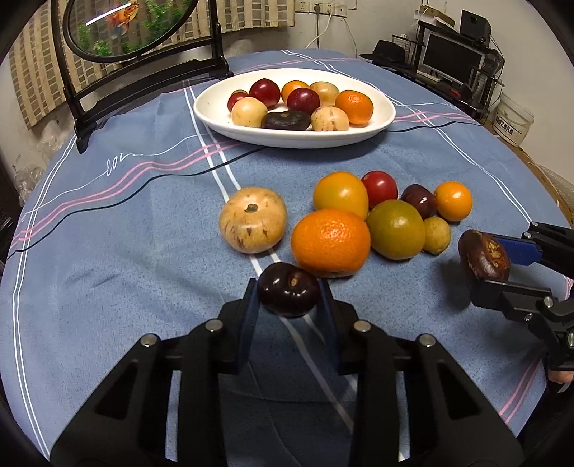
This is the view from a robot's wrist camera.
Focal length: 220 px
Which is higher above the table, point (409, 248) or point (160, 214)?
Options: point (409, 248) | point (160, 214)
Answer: point (409, 248)
